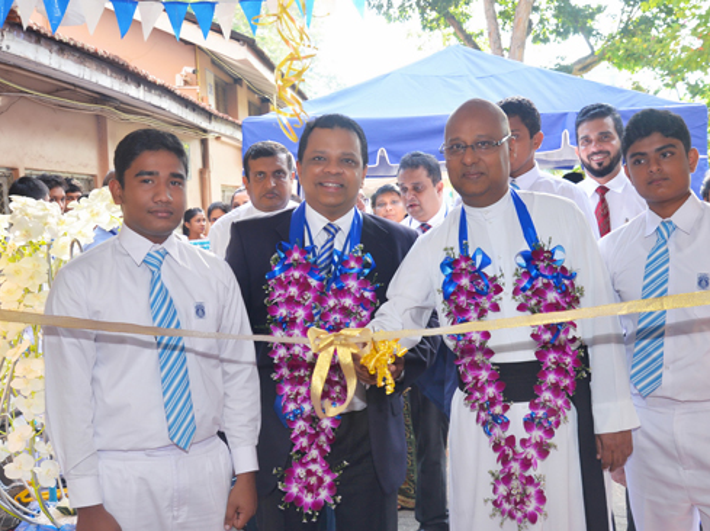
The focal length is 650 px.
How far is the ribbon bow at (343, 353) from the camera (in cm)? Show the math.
Edges: (322, 329), (322, 418)
Actual size ≈ 29.1 cm
Apparent size = 418 − 329 = 89 px
Depth = focal length × actual size ÷ apparent size = 650 × 29.1 ÷ 89 = 212.5 cm
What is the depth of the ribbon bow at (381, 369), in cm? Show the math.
Edges: (393, 339), (378, 386)
Actual size ≈ 16.2 cm
Apparent size = √((393 − 378)² + (386 − 339)²) = 49 px
Depth = focal length × actual size ÷ apparent size = 650 × 16.2 ÷ 49 = 214.9 cm
